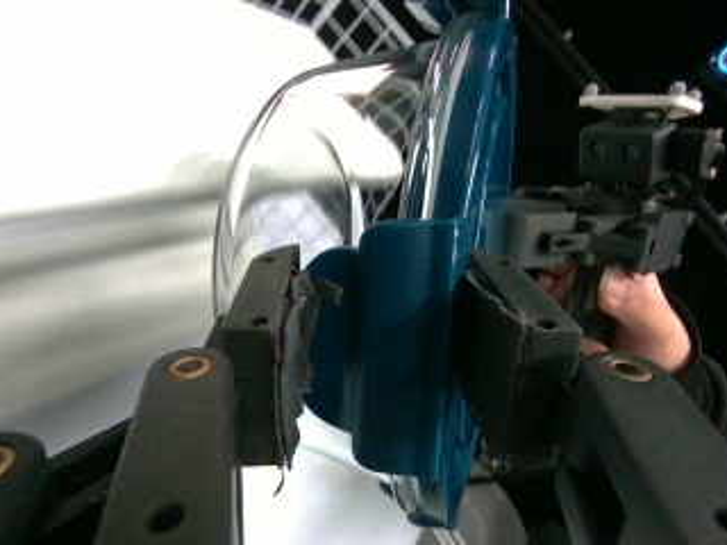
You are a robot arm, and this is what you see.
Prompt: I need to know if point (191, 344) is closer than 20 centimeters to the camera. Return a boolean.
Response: False

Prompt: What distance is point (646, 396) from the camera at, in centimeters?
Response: Approx. 6.4 centimeters.

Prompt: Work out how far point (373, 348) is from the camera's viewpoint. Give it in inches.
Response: Approx. 3.7 inches.

